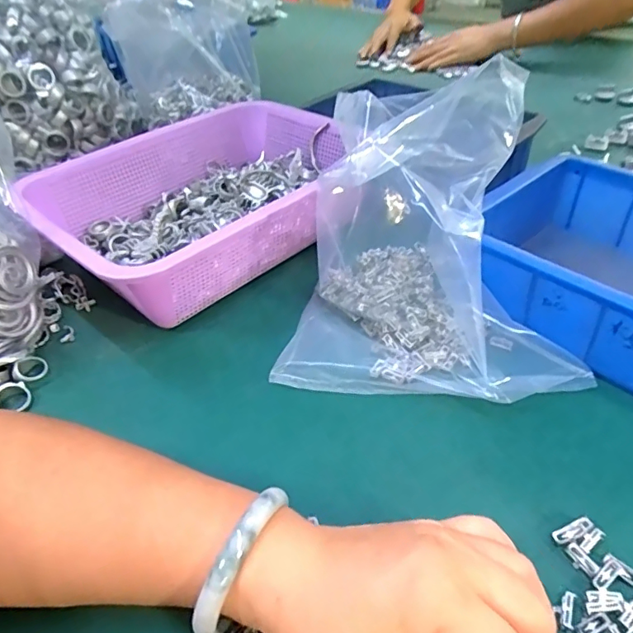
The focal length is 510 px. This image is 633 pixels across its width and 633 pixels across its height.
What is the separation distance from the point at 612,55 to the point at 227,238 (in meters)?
0.834

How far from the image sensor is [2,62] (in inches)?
18.54

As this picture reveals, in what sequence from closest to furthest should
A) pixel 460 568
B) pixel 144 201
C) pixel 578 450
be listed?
1. pixel 460 568
2. pixel 578 450
3. pixel 144 201

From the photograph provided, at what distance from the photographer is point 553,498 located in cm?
28.6

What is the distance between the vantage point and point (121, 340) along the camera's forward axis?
405 mm

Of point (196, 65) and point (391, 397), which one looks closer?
point (391, 397)

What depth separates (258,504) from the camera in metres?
0.222

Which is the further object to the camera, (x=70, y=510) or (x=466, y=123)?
(x=466, y=123)

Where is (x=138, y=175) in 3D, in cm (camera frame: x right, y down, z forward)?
(-18.1, -14.3, 51.5)

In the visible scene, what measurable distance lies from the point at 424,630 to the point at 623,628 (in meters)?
0.124

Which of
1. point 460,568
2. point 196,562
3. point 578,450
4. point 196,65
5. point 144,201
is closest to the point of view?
point 460,568

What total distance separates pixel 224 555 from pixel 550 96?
788mm

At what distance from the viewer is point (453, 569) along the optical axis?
18.6 cm

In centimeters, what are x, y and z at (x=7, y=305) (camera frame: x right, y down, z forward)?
(-22.0, -0.8, 36.1)

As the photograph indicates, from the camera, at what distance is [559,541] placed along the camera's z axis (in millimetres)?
265

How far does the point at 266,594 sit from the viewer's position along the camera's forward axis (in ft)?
0.653

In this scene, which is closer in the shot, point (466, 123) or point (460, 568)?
point (460, 568)

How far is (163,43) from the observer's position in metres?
0.603

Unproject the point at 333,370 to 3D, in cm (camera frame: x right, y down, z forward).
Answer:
(1.2, 3.8, 35.6)

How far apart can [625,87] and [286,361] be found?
0.690 m

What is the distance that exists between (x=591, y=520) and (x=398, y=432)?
0.114m

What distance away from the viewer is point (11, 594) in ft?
0.773

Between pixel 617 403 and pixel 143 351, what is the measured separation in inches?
13.39
